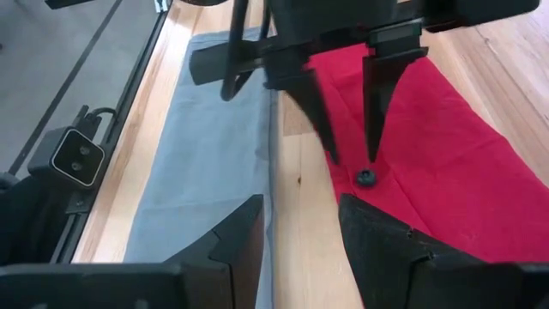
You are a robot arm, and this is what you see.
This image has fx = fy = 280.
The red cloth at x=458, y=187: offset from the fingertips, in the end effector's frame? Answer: right: 0.119 metres / down: 0.034 metres / forward: 0.080 metres
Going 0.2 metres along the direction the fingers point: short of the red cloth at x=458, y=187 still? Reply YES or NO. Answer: NO
